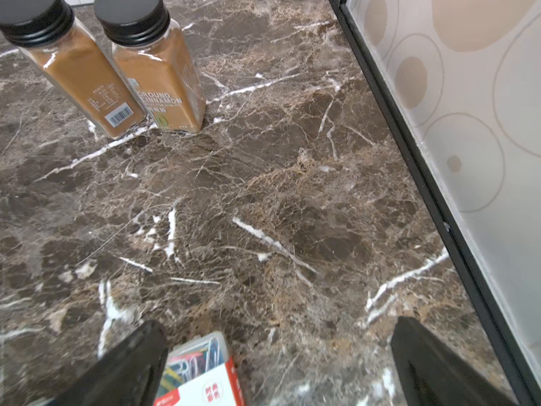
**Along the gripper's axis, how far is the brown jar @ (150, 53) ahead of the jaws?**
0.123 m.

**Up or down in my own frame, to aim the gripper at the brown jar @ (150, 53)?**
Up.

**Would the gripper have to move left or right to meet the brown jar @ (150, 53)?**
Left.

